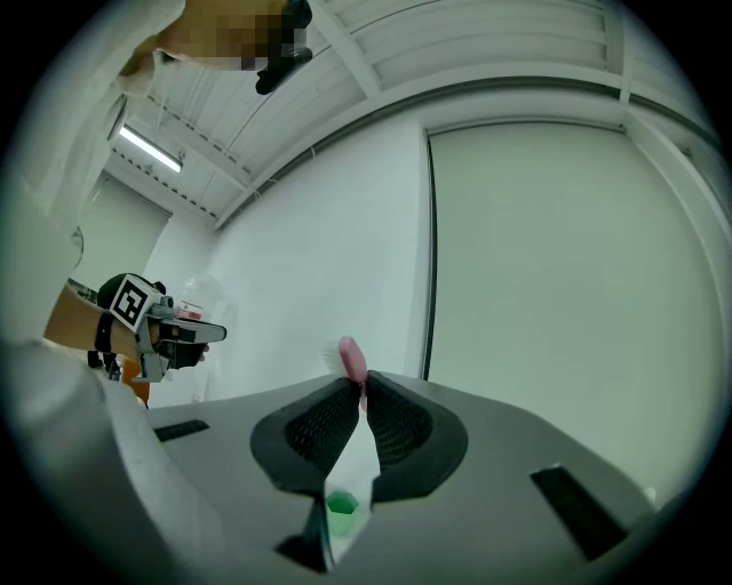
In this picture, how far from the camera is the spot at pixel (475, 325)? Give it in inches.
Approximately 18.1 inches.
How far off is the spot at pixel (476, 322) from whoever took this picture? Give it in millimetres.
Somewhere near 462 millimetres.
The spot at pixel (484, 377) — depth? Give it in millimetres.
The camera is 397 millimetres from the spot at pixel (484, 377).
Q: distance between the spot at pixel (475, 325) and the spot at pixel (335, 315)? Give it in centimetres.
About 42.1 centimetres, straight-line.
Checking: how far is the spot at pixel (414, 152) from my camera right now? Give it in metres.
Estimated at 0.639 metres.
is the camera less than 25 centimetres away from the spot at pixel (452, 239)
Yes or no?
no
